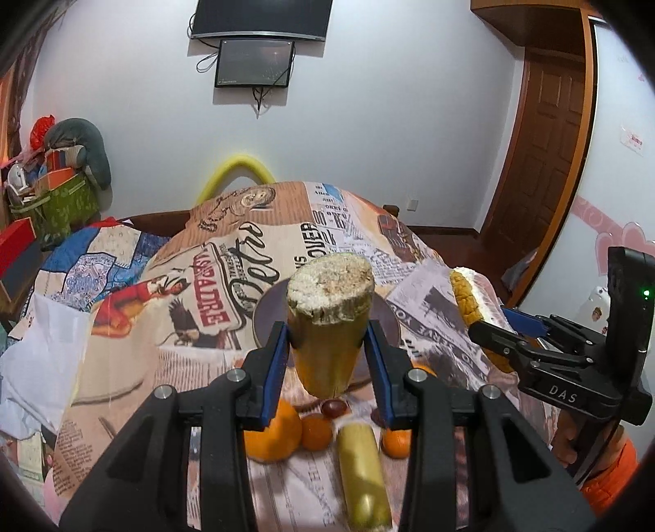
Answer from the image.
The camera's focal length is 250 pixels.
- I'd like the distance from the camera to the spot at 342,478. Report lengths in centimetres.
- approx. 16 cm
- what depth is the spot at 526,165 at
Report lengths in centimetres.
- approx. 148 cm
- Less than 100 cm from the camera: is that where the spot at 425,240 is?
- no
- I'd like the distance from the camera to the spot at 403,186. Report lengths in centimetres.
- approx. 173 cm
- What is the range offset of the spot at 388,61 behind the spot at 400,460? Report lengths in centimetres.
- approx. 96 cm
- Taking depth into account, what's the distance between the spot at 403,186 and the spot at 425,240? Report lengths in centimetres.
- approx. 51 cm
